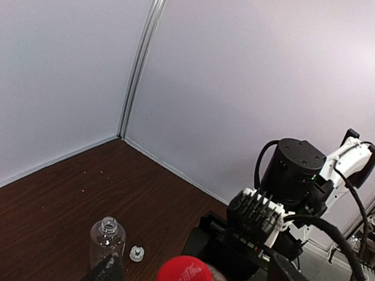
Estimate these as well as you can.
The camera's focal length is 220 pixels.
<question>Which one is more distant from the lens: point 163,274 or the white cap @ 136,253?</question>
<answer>The white cap @ 136,253, by depth.</answer>
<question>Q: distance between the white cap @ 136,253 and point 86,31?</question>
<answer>My estimate is 62.8 cm.</answer>
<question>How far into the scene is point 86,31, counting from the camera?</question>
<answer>Looks like 56.9 cm.</answer>
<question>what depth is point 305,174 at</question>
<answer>It's roughly 19.9 cm from the lens.</answer>
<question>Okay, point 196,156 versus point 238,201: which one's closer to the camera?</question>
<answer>Should be point 238,201.</answer>
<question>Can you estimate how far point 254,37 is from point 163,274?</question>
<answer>70.4 cm</answer>
